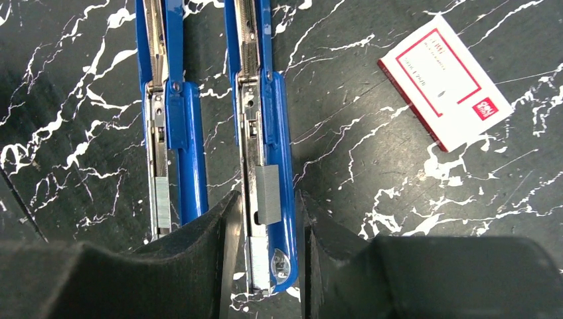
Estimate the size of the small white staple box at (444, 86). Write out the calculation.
Physical size ≈ 6.8 cm
Edges: (407, 36), (480, 133)
Size in the image = √((480 - 407)² + (133 - 36)²) = 121 px
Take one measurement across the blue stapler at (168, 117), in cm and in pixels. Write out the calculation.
Physical size ≈ 3.8 cm
Edges: (144, 120), (200, 115)
Size in the image = √((200 - 144)² + (120 - 115)²) = 56 px
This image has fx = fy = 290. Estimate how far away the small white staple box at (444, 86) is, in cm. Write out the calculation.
Distance = focal length × physical size / size in the image = 290 × 6.8 / 121 = 16.3 cm
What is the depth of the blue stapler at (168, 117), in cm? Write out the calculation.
Distance = focal length × physical size / size in the image = 290 × 3.8 / 56 = 19.7 cm
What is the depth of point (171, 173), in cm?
19.5
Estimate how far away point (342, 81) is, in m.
0.185
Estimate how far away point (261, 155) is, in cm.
17.4
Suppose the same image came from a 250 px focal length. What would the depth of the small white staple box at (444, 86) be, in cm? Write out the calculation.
Distance = focal length × physical size / size in the image = 250 × 6.8 / 121 = 14.0 cm
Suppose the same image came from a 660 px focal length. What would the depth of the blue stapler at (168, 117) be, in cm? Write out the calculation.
Distance = focal length × physical size / size in the image = 660 × 3.8 / 56 = 44.8 cm
